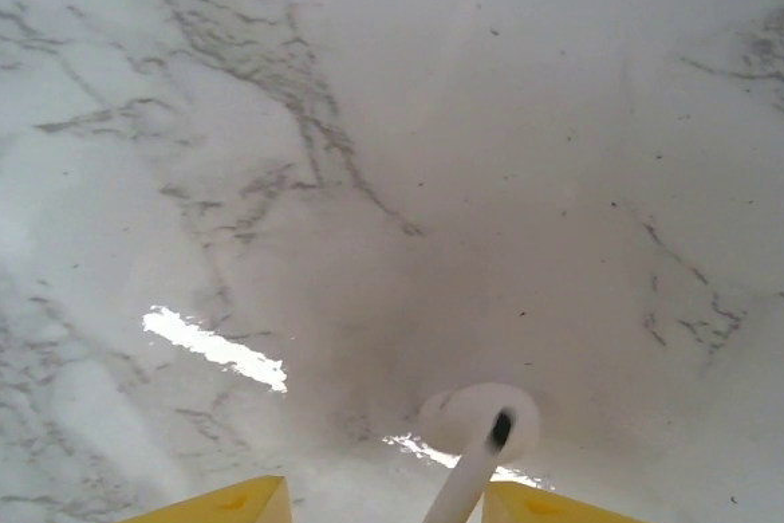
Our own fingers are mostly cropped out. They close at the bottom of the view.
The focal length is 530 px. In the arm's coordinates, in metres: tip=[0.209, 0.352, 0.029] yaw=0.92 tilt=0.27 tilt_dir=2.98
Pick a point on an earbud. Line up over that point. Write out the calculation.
Earbud: at (481, 432)
Where the gripper would land: (400, 445)
Gap right in the picture ≈ 0.017 m
Gap up in the picture ≈ 0.004 m
Picture right, in the arm's axes = (cos(yaw), sin(yaw)) = (cos(0.92), sin(0.92)) = (0.606, 0.796)
Picture up, in the arm's axes = (-sin(yaw), cos(yaw)) = (-0.796, 0.606)
Move = gap right * picture right + gap up * picture up = 0.017 * (0.606, 0.796) + 0.004 * (-0.796, 0.606) = (0.007, 0.016) m
Goal = tip + move = (0.209, 0.352) + (0.007, 0.016) = (0.216, 0.368) m
Distance to move = sqrt(0.007^2 + 0.016^2) = 0.017 m
Lined up already (within 0.02 m)? 0.017 < 0.02, so yes
